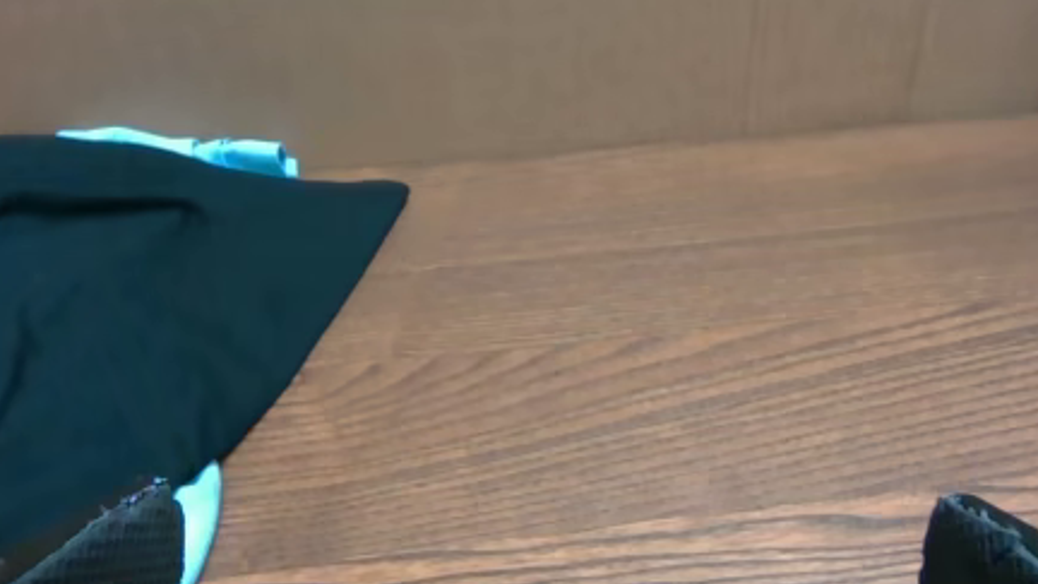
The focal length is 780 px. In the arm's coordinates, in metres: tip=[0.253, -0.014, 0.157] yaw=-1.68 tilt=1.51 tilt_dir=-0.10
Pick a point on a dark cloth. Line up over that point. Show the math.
Dark cloth: pixel (51, 356)
Going straight down, the gripper lands: below the image
Offset right in the image ≈ -0.241 m
Offset up in the image ≈ 0.222 m
Image right, in the arm's axes = (cos(yaw), sin(yaw)) = (cos(-1.68), sin(-1.68)) = (-0.109, -0.994)
Image up, in the arm's axes = (-sin(yaw), cos(yaw)) = (0.994, -0.109)
Move = offset right · image right + offset up · image up = -0.241 · (-0.109, -0.994) + 0.222 · (0.994, -0.109) = (0.247, 0.215) m
Goal = tip + move = (0.253, -0.014) + (0.247, 0.215) = (0.500, 0.201) m
Distance to move = √(0.247² + 0.215²) = 0.327 m
Lined up before the move (within 0.02 m)? 0.327 ≥ 0.02, so no
